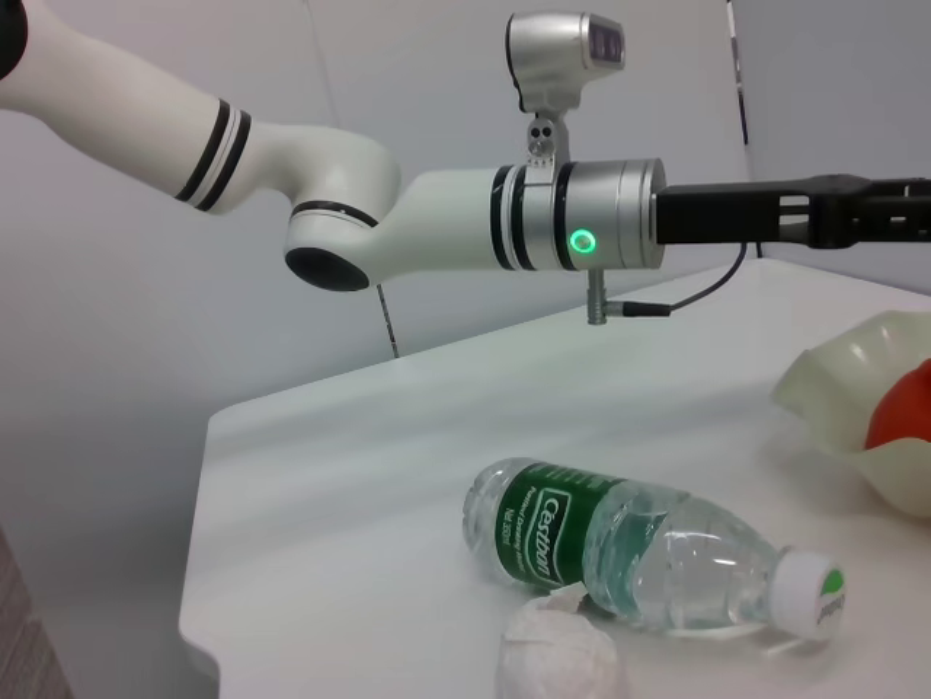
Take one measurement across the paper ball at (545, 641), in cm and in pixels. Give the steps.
Physical size ~ 4.2 cm
Edges: (501, 641), (613, 641)
Apparent size = 613 - 501 = 112 px
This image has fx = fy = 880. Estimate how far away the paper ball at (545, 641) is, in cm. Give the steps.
Distance = focal length * physical size / apparent size = 880 * 4.2 / 112 = 33.0 cm
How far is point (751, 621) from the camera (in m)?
0.356
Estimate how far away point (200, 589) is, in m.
0.519
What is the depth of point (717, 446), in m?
0.550
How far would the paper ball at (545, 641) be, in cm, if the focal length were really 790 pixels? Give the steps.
Distance = focal length * physical size / apparent size = 790 * 4.2 / 112 = 29.6 cm
